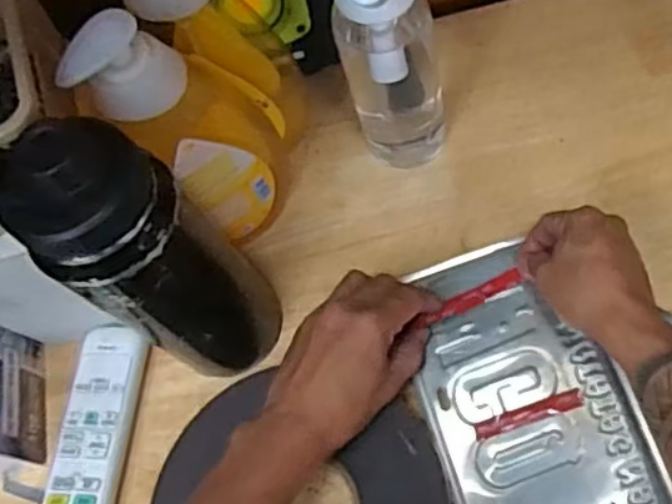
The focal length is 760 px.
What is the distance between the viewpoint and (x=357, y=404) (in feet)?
1.502

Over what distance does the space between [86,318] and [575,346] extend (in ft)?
1.140

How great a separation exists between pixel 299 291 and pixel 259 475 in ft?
0.630

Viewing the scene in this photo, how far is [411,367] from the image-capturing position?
498 millimetres

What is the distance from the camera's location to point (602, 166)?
0.584 meters

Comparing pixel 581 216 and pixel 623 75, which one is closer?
pixel 581 216

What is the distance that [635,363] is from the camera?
396mm

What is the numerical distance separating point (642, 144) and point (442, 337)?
0.230 meters

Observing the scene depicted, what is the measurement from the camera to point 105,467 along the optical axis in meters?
0.565

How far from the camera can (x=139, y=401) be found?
0.591 metres

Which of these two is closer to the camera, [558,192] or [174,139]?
[174,139]

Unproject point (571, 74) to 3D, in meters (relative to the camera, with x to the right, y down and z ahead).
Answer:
(0.203, -0.153, 0.624)

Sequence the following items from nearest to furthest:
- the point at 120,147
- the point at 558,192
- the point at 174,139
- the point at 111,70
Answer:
the point at 120,147, the point at 111,70, the point at 174,139, the point at 558,192

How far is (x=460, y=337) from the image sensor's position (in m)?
0.538

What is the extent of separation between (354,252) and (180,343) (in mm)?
157

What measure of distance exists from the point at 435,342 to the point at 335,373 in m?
0.111

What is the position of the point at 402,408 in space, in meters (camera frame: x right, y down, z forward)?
(0.048, 0.105, 0.530)

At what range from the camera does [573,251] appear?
0.446m

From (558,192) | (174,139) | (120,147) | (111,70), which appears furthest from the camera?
(558,192)

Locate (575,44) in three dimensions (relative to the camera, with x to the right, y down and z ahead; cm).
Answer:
(21.1, -18.3, 63.5)

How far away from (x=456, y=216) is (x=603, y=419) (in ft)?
0.615

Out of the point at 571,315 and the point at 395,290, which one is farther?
the point at 395,290

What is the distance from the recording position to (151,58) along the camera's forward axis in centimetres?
44.0
